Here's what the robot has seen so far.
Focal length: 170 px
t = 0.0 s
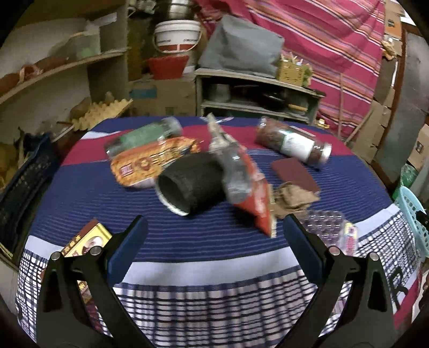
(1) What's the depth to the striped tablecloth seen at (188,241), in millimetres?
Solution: 168
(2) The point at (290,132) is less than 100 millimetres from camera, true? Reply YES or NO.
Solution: NO
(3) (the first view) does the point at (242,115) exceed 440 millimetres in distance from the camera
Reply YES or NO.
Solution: YES
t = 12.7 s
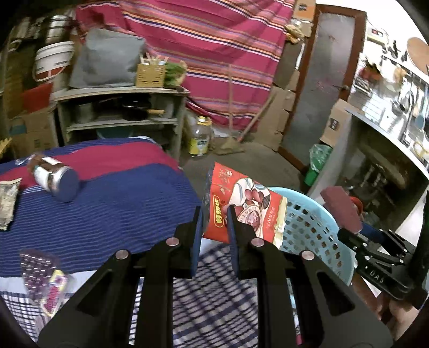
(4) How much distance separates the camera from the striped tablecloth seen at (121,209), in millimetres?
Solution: 212
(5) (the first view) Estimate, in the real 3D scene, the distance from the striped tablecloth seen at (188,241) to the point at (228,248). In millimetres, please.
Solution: 45
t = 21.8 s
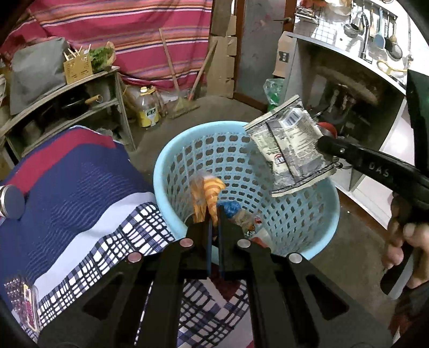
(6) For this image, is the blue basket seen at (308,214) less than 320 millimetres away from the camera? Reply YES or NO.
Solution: YES
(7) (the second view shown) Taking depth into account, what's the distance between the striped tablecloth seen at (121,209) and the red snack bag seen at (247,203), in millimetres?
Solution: 185
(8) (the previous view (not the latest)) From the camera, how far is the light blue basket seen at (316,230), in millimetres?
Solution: 306
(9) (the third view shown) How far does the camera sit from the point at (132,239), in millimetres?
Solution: 132
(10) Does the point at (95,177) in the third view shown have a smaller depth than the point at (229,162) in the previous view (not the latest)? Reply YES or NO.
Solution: YES
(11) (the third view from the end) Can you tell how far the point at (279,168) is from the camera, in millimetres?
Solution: 254
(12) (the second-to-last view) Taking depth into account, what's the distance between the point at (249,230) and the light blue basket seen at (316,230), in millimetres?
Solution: 321
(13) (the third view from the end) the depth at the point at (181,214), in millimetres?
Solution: 192
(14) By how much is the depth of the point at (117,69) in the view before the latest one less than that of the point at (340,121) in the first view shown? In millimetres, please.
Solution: 567
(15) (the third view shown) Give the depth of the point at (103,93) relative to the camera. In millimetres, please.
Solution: 680
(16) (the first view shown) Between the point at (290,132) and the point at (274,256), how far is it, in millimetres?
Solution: 215
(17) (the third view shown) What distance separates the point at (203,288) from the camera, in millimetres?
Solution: 110
